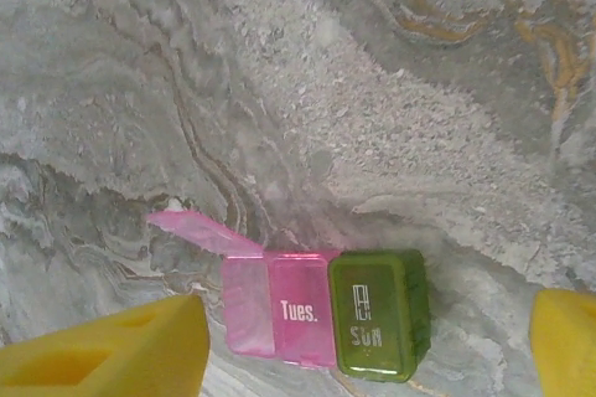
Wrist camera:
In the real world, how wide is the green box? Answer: 3.3 centimeters
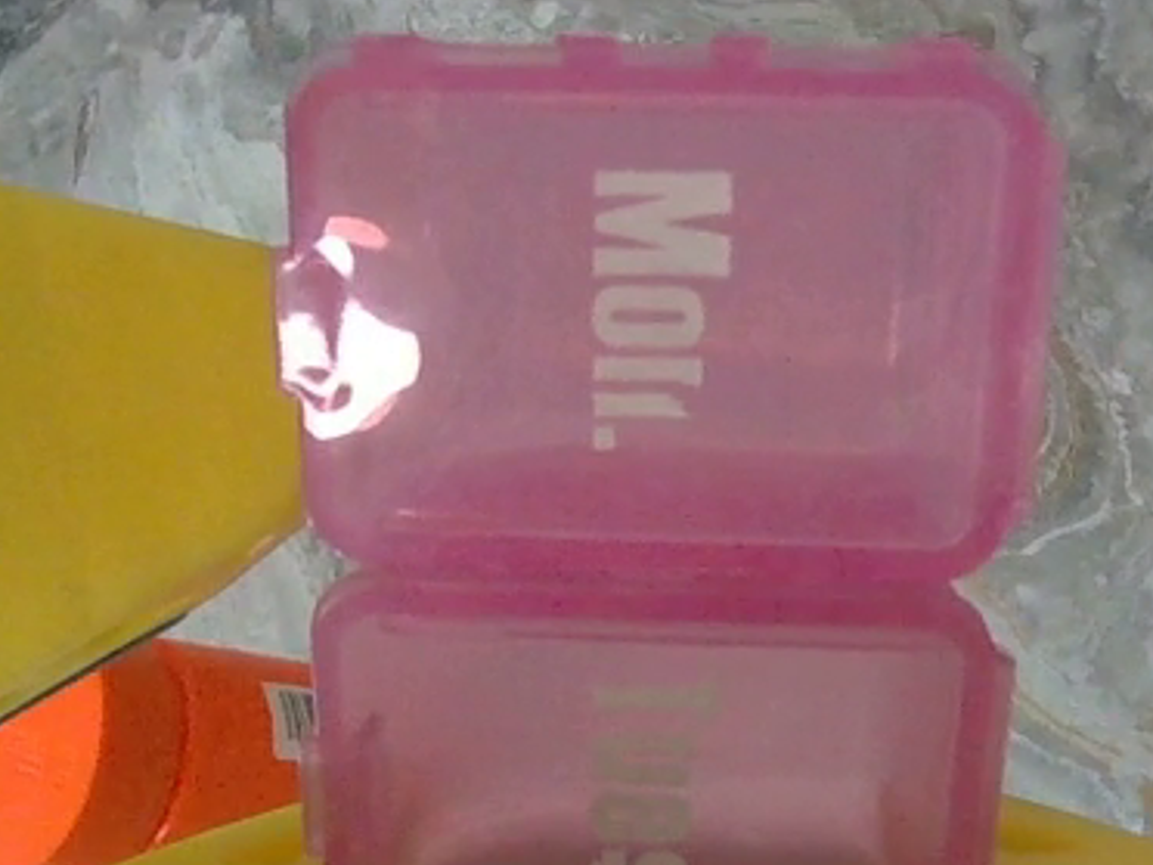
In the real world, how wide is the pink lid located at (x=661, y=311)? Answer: 2.9 centimeters
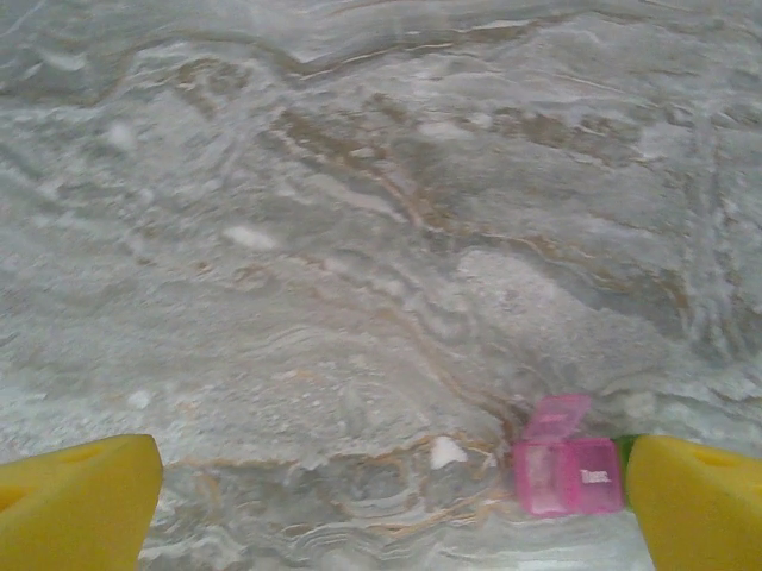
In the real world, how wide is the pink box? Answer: 5.9 centimeters
